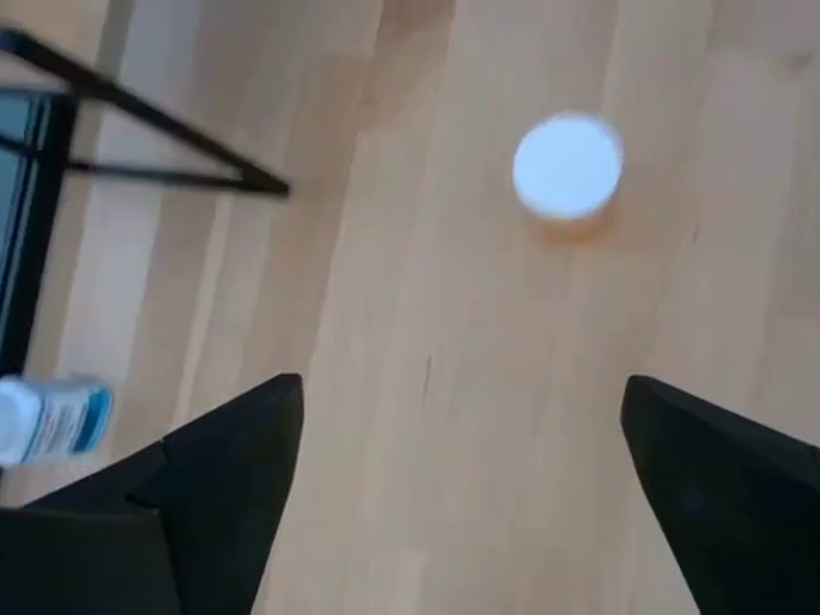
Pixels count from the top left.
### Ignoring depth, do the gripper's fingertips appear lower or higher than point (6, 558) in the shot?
The gripper's fingertips are higher in the shot.

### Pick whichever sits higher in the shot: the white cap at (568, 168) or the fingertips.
The white cap at (568, 168) is higher in the shot.

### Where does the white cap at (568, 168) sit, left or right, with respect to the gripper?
Going by the photo, right.

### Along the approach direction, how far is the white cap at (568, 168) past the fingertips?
14.7 centimetres ahead.

